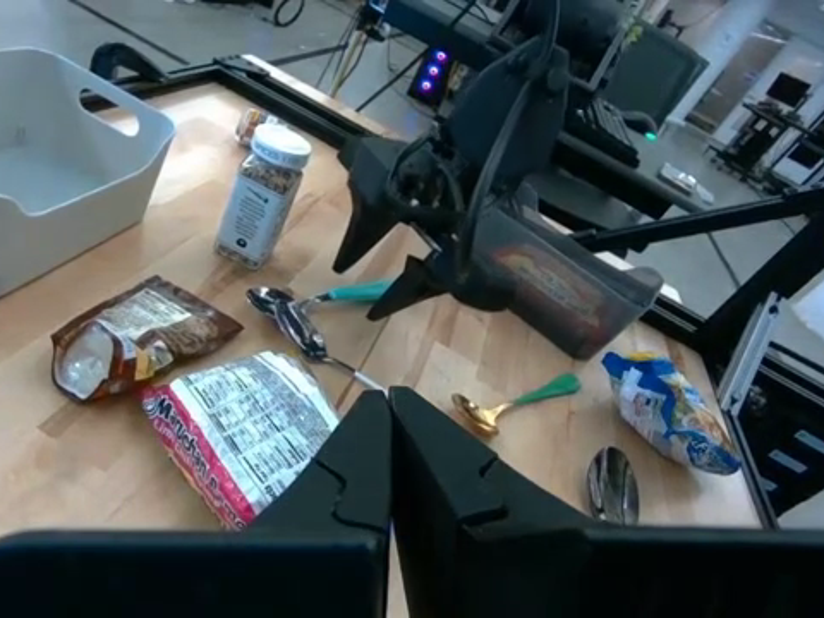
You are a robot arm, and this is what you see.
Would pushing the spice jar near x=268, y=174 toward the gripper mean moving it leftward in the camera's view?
no
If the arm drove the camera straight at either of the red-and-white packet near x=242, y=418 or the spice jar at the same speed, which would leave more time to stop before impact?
the spice jar
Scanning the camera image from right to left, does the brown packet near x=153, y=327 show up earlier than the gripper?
no
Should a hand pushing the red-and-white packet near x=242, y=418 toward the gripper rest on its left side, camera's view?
yes
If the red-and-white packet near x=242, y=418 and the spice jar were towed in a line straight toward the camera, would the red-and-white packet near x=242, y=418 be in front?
yes
